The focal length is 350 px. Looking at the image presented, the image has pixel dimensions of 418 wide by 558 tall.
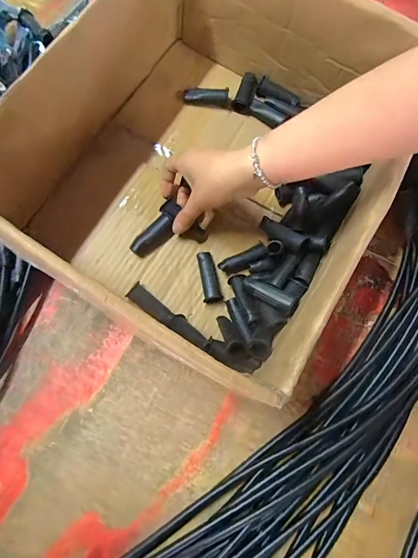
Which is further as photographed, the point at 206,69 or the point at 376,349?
the point at 206,69

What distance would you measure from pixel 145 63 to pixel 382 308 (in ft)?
1.488

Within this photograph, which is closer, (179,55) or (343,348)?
(343,348)

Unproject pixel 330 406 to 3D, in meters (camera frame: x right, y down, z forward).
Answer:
(0.138, 0.144, 0.398)

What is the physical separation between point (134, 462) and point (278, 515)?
164 millimetres

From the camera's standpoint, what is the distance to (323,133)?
0.902 ft

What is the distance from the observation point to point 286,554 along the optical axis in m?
0.362

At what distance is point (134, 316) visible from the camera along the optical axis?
0.263 m

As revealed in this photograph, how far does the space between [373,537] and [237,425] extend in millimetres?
184

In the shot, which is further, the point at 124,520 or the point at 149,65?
the point at 149,65

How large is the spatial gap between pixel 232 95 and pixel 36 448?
516 mm

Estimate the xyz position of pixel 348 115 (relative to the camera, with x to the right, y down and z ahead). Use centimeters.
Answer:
(10.3, -12.1, 25.8)

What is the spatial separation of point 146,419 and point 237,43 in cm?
50.1

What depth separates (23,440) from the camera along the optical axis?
1.319ft

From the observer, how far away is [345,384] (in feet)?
1.345

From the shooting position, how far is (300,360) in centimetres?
26.9

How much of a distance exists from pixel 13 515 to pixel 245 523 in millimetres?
251

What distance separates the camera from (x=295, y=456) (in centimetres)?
37.6

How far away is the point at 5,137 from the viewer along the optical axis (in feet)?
1.024

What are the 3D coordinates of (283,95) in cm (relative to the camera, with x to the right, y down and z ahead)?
(10.4, -25.7, 48.9)

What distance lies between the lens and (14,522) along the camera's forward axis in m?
0.379
